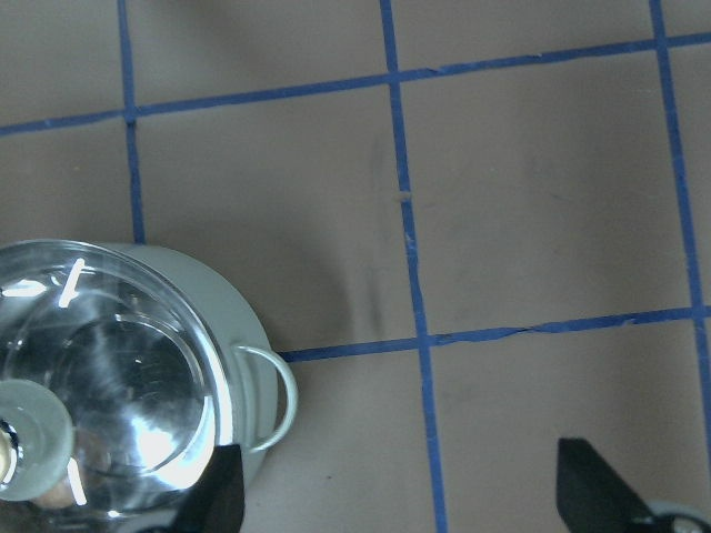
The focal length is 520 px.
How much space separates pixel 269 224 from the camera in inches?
18.16

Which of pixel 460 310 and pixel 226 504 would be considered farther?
pixel 460 310

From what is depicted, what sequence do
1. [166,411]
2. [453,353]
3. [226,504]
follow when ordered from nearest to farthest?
[226,504]
[166,411]
[453,353]

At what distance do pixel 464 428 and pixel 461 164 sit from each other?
9.08 inches

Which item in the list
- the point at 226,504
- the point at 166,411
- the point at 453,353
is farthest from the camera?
the point at 453,353

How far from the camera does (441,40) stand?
0.460 metres

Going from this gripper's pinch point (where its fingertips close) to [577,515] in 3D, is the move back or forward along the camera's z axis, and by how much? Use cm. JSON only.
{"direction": "back", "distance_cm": 3.0}

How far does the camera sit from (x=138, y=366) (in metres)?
0.388

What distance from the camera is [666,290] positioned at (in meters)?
0.447

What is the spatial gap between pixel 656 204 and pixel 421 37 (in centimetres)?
25.3

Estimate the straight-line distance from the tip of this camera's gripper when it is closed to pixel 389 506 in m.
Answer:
0.328

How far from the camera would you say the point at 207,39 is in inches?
18.41

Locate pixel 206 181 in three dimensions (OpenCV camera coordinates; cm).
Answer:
(-13.6, -7.6, 46.5)

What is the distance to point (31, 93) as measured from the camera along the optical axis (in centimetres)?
47.2

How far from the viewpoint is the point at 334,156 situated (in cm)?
46.1

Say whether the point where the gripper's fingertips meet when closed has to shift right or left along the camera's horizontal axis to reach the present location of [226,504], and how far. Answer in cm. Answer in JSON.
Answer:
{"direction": "left", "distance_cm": 4.4}

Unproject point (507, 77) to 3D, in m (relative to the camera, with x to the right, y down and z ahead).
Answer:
(0.132, -0.168, 0.457)

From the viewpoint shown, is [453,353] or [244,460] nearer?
[244,460]

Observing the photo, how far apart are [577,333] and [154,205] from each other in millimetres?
390

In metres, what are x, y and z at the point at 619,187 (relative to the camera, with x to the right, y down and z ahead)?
(0.228, -0.069, 0.451)

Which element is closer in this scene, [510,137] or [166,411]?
[166,411]

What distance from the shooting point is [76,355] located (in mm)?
393

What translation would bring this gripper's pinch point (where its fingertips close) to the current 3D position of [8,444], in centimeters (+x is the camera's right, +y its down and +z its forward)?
(-21.1, 4.4, 13.2)

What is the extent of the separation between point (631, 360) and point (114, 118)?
50.6cm

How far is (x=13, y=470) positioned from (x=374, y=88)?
388mm

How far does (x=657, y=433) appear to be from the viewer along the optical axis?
44.4 cm

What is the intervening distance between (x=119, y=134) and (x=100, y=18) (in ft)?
0.361
